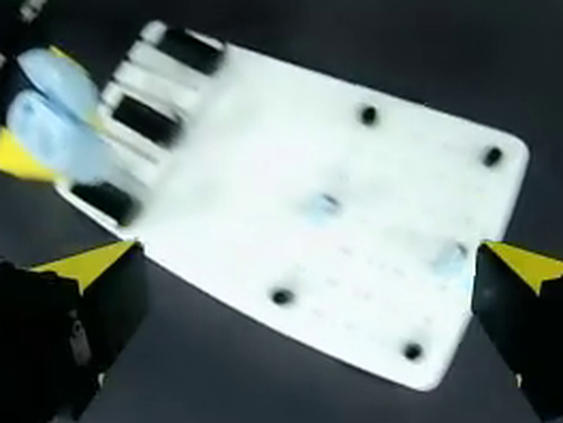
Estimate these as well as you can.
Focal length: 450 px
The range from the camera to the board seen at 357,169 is 27 cm.
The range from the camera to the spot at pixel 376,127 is 27 cm.
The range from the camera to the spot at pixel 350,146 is 27 cm.
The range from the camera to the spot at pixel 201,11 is 33 cm.
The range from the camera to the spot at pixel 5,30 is 21 cm.
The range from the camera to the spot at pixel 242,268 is 28 cm.
